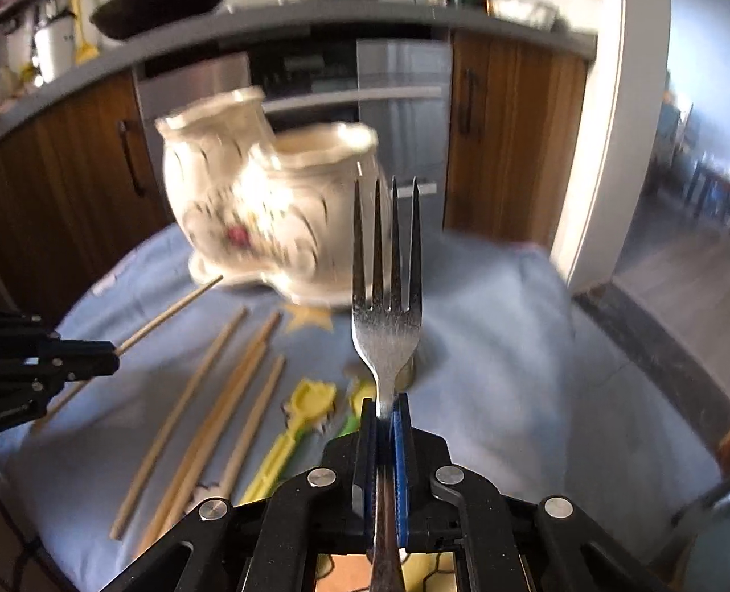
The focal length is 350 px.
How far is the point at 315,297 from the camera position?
23.9cm

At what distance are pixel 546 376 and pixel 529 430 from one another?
43 millimetres

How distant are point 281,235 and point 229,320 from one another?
0.091 meters

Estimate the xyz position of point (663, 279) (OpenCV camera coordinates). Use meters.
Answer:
(1.263, -0.101, 1.096)

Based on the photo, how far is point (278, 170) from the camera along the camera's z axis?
0.187 meters

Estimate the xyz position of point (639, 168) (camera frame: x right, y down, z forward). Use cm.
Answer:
(84.3, -42.5, 79.3)

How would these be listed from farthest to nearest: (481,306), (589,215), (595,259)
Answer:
(595,259)
(589,215)
(481,306)

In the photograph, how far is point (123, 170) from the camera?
0.490m

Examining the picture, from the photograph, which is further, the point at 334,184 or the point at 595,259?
the point at 595,259

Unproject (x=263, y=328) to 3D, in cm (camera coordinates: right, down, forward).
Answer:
(-7.3, 2.3, 24.5)

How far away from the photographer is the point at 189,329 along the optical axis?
250 mm

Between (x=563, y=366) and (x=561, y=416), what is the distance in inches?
1.61

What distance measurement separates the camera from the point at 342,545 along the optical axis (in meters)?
0.061

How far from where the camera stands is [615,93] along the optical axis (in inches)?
23.82

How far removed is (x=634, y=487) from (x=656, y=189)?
242.9cm

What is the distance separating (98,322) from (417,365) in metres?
0.284

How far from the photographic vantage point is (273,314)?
25.6cm

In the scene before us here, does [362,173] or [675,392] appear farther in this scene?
[675,392]

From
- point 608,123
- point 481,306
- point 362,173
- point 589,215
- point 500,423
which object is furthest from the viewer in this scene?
point 589,215

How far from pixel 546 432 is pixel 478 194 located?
2.444ft

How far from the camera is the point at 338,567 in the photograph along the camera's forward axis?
0.404 ft

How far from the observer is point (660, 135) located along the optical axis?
1588mm
